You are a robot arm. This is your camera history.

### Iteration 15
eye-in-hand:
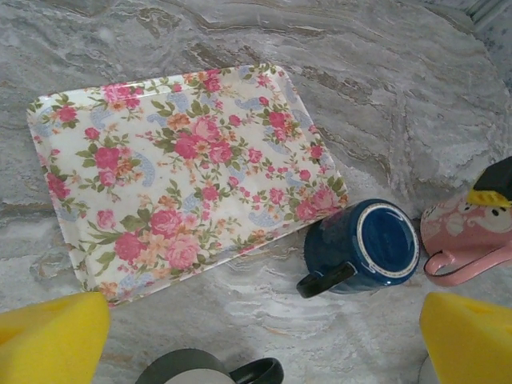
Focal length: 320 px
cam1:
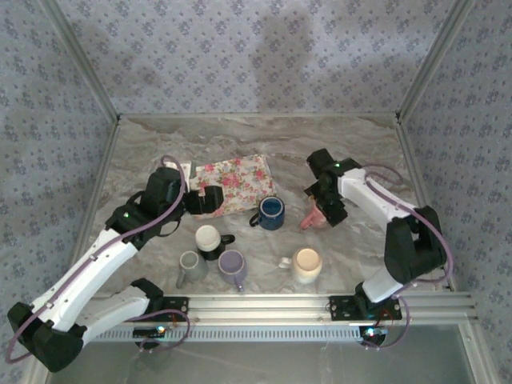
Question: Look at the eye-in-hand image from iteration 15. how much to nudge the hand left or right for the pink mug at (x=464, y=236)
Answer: 21.5 cm to the right


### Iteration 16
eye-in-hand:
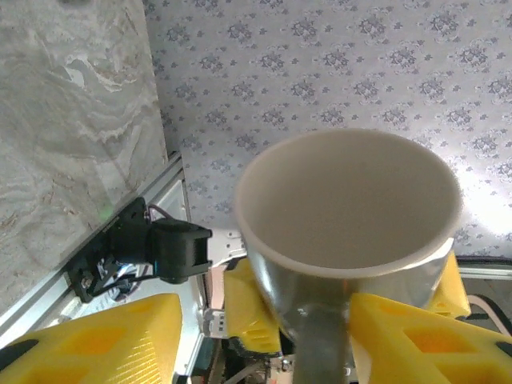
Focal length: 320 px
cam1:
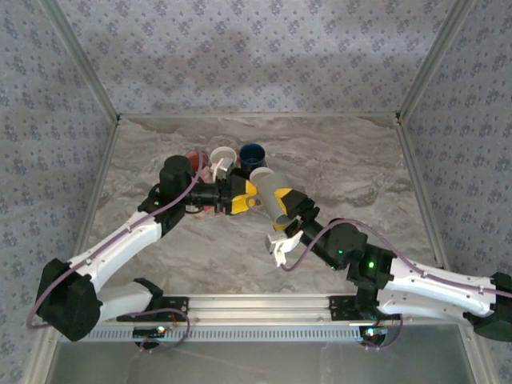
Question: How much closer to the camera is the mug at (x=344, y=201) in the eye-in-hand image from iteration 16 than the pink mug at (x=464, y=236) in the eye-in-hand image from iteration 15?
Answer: 18.0 cm

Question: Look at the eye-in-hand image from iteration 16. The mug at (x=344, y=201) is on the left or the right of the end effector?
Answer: Right

